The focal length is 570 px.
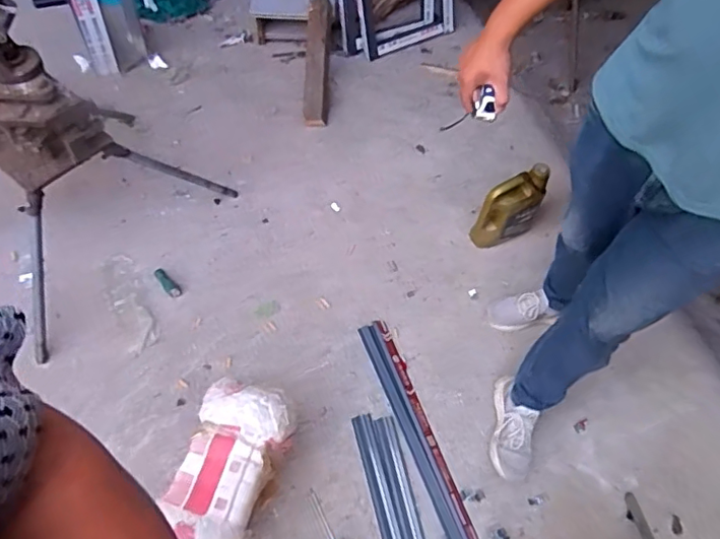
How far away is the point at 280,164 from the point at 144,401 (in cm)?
80.8

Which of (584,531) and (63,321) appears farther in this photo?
(63,321)

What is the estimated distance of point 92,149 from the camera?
1.322 meters

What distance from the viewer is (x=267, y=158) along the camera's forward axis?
5.986 feet

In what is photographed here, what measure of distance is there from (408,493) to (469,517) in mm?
152

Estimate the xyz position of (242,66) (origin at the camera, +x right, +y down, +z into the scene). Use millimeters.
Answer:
(-415, -720, 2002)

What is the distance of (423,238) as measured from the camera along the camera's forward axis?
5.657 feet

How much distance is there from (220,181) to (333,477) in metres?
0.941

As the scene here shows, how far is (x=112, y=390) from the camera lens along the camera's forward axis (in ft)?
4.669

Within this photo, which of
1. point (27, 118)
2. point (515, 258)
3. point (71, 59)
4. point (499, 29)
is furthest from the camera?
point (71, 59)

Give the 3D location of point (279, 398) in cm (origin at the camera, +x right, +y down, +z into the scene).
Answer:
(-17.4, 28.1, 126.3)

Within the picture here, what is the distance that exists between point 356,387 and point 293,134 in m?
0.864

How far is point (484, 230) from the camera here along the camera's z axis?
165.9cm

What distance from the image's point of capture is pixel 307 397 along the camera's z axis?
148.1 centimetres

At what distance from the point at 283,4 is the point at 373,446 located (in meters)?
1.561

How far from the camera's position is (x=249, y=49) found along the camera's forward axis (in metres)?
2.056

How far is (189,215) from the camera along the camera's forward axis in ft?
5.560

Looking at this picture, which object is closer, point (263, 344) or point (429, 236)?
point (263, 344)

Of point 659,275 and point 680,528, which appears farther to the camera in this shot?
point 680,528

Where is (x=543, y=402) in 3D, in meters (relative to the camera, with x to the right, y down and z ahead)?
(0.429, 0.308, 1.318)

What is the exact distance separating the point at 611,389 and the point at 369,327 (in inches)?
25.86

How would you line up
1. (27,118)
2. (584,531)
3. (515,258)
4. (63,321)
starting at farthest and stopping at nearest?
(515,258)
(63,321)
(584,531)
(27,118)

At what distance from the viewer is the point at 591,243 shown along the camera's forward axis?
1.143 metres
